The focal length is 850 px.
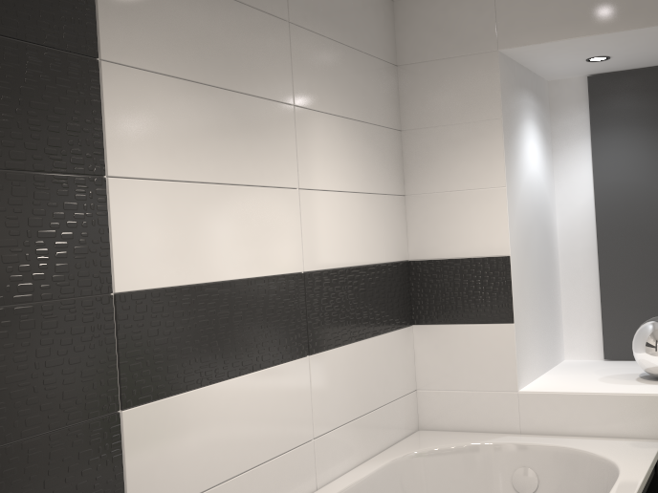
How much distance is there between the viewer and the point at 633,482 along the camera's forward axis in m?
2.65

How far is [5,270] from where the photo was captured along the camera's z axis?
1.79 m

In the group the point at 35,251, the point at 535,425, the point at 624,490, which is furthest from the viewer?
the point at 535,425

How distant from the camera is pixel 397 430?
3.44m

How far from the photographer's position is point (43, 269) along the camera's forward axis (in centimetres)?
188

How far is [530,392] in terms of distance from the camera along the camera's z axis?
3400mm

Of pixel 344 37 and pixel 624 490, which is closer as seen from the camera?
pixel 624 490

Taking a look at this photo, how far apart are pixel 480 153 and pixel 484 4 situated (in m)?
0.61

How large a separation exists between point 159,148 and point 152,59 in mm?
230

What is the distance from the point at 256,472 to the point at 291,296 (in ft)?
1.85

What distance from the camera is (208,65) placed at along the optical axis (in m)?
2.44

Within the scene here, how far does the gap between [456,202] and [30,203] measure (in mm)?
2038

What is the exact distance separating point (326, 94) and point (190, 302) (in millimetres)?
1080

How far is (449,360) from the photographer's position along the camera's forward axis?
3.56 metres

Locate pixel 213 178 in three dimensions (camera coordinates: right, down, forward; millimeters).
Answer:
(-325, -194, 2434)

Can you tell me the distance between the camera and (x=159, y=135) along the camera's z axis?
2.24 m

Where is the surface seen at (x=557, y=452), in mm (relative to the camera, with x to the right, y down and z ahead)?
(871, 787, 3186)

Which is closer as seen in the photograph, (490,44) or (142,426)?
(142,426)

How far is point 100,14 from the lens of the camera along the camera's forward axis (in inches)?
81.6

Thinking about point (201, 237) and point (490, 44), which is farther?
point (490, 44)

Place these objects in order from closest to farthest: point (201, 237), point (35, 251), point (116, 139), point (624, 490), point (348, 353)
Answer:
point (35, 251) < point (116, 139) < point (201, 237) < point (624, 490) < point (348, 353)

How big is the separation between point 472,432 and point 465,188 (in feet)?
3.35

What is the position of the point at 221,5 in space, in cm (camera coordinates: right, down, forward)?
(-31, -71, 251)
